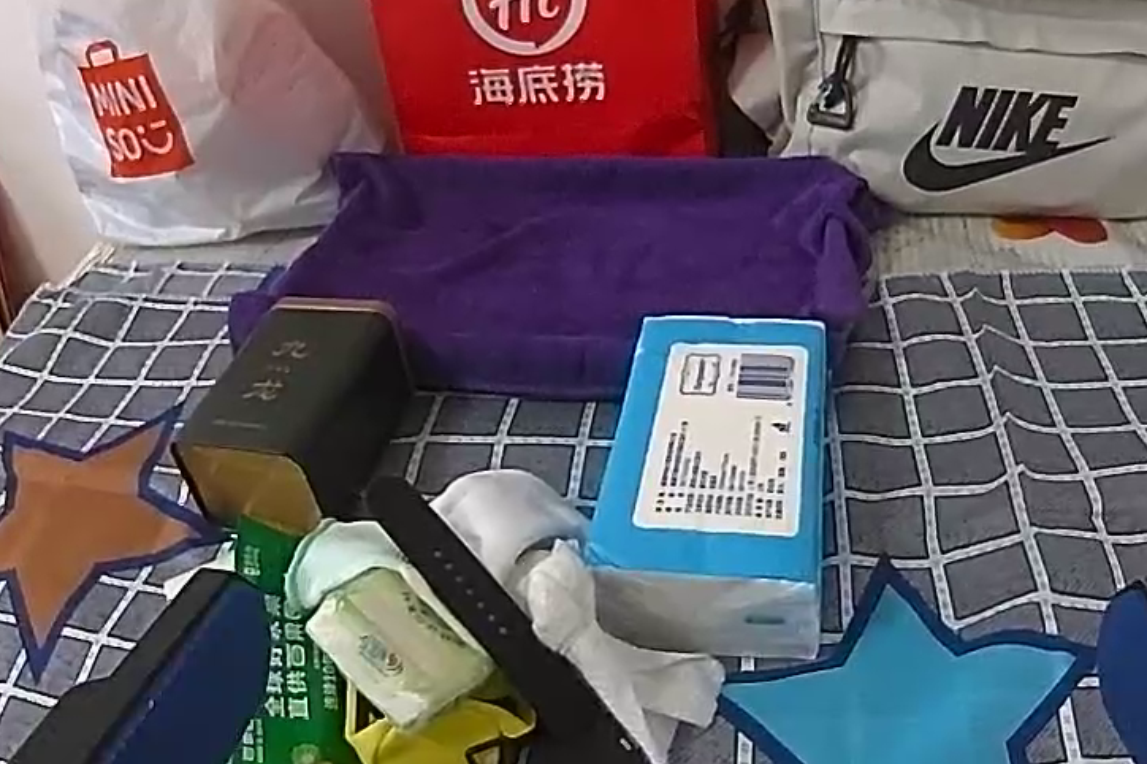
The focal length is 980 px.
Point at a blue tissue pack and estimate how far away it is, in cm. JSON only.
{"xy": [705, 547], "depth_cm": 36.1}
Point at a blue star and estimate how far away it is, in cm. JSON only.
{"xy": [906, 733], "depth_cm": 34.1}
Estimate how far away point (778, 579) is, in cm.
35.0
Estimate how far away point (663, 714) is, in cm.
34.5
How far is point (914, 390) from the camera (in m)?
0.51
